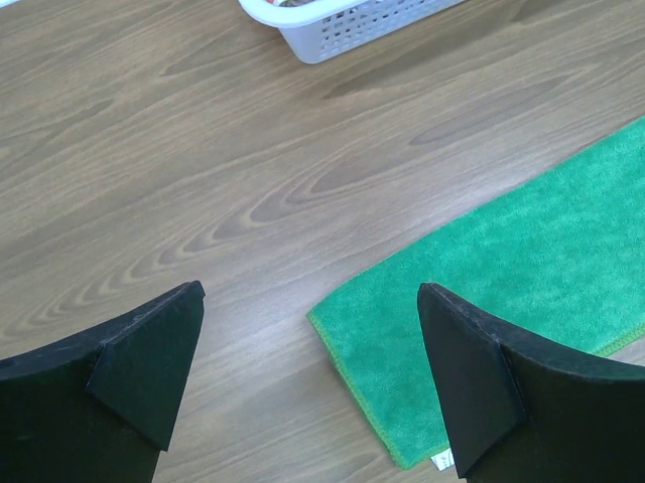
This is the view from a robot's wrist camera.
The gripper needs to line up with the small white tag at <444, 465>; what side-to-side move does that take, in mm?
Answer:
Something like 95mm to the right.
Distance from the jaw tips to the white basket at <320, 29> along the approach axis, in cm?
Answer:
23.8cm in the pointing direction.
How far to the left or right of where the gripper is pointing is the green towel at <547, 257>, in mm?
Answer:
For the green towel at <547, 257>: 185mm to the right.
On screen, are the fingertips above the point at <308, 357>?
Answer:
Yes.
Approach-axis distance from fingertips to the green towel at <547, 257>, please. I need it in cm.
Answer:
Approximately 11.0cm.
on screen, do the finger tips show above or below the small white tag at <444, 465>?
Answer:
The finger tips appear above the small white tag at <444, 465> in the shot.
